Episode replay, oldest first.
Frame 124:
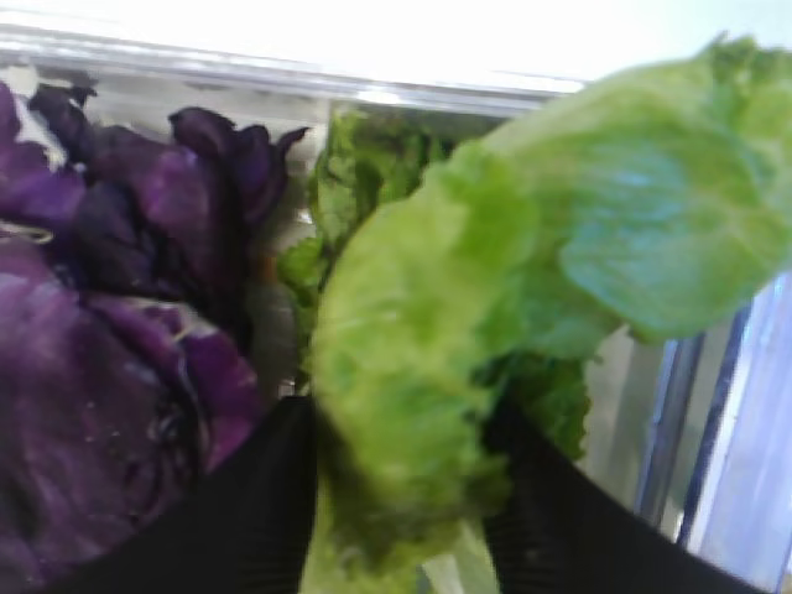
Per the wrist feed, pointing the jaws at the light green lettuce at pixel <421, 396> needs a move up.
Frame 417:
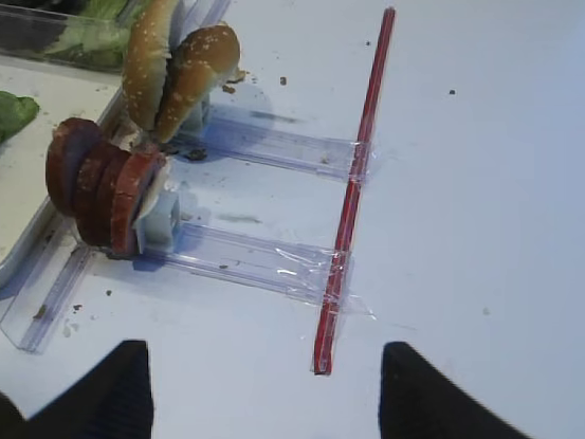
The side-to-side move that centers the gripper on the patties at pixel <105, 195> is 9.2 centimeters left.
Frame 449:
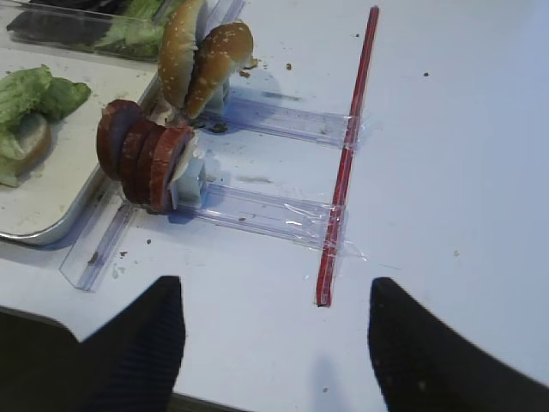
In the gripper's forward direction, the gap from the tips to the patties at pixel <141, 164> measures 18.7 centimeters.
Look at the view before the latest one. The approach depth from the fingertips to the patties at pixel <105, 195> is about 19.0 centimeters.
